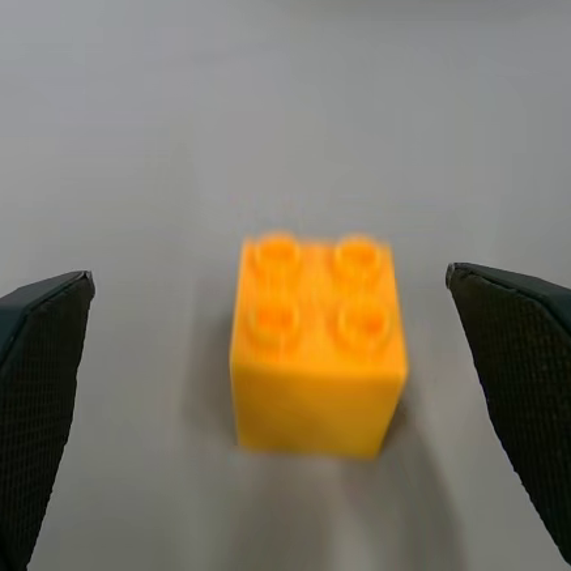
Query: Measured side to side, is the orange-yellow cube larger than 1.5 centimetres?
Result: yes
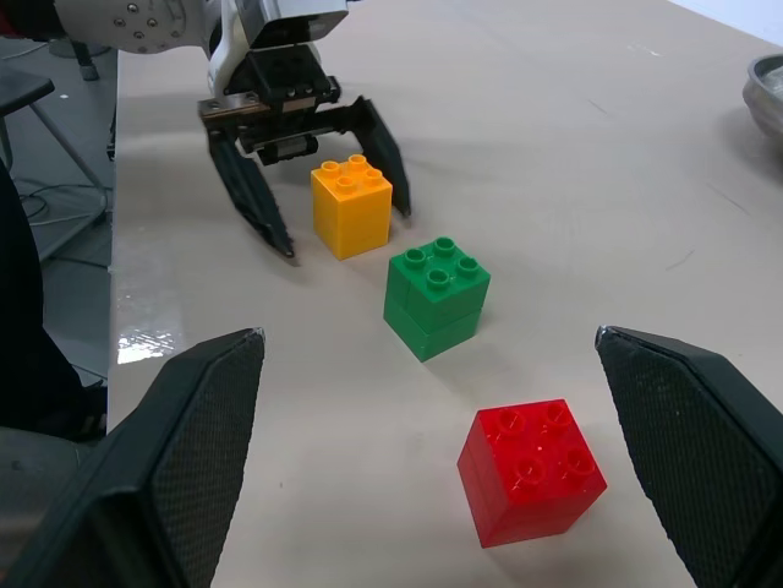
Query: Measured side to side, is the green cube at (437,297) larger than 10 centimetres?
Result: no
